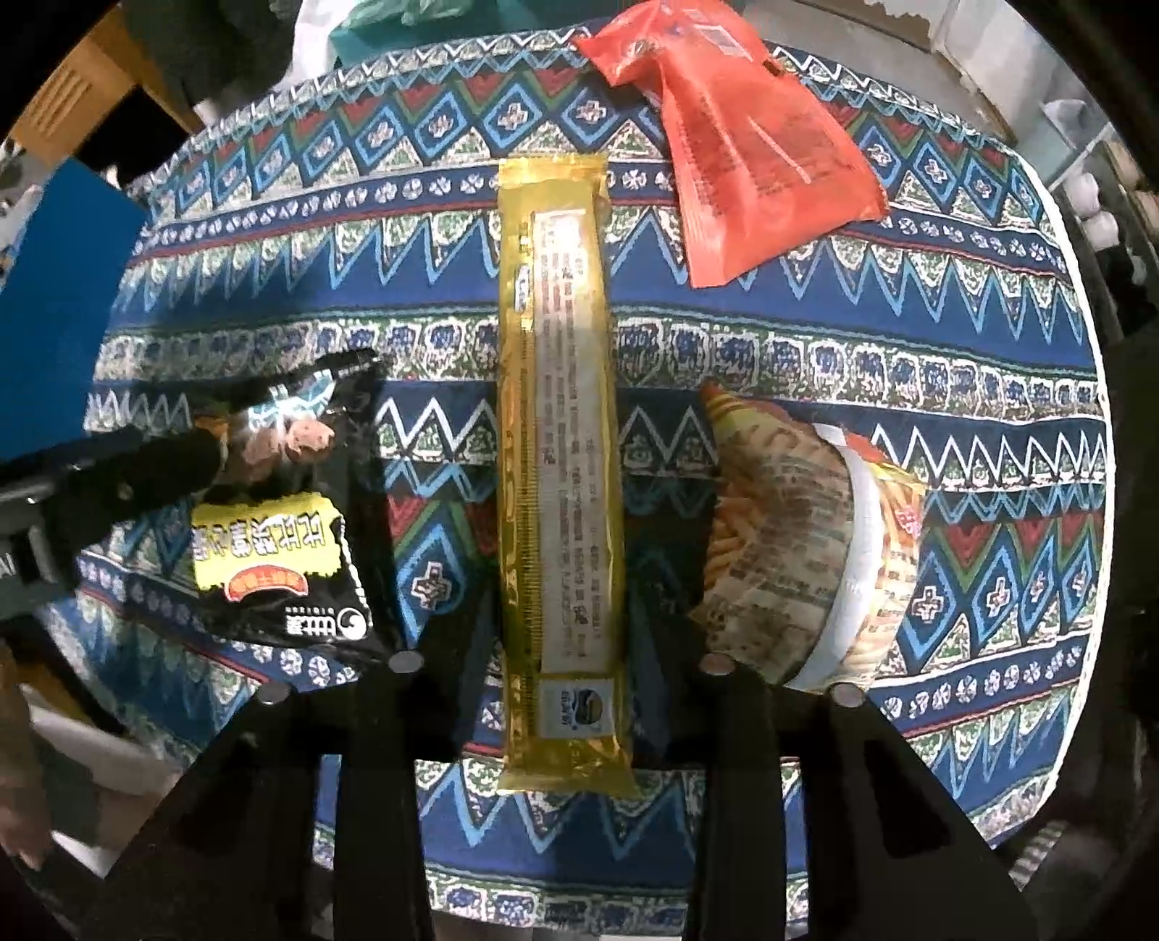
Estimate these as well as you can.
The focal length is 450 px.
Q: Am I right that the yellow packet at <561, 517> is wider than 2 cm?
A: yes
